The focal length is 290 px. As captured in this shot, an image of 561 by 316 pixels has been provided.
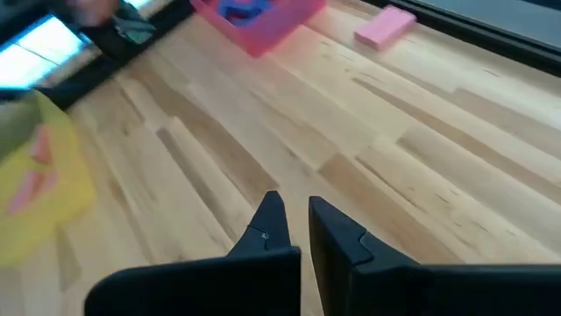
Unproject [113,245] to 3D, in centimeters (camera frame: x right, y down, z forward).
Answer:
(-23.4, 11.7, 38.2)

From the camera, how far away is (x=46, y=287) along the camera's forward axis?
14.89 inches

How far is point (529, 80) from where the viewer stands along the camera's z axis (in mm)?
336

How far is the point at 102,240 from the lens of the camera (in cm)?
39.0

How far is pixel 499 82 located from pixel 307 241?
0.987 ft

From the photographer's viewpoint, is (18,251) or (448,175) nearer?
(448,175)

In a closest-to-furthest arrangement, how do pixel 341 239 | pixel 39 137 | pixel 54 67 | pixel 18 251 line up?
pixel 341 239, pixel 18 251, pixel 39 137, pixel 54 67

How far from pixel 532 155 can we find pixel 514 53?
0.462 feet

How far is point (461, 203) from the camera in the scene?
0.29m

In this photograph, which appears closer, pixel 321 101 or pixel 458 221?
pixel 458 221

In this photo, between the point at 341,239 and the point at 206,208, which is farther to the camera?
the point at 206,208

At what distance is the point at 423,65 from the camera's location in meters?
0.39

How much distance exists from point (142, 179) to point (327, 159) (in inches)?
10.88

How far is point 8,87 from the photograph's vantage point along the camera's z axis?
494mm

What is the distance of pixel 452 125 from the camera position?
0.33 meters

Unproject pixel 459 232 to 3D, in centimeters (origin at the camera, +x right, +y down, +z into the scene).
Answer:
(17.2, 7.2, 28.0)

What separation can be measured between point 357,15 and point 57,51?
715 mm

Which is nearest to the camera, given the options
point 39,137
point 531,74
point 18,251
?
point 531,74

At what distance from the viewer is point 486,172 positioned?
0.983ft

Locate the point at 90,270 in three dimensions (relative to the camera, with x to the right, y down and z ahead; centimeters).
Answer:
(-25.8, 14.8, 37.2)

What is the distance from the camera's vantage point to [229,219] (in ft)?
1.16

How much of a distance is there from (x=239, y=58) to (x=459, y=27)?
338 mm

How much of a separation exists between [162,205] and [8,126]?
1.234 feet
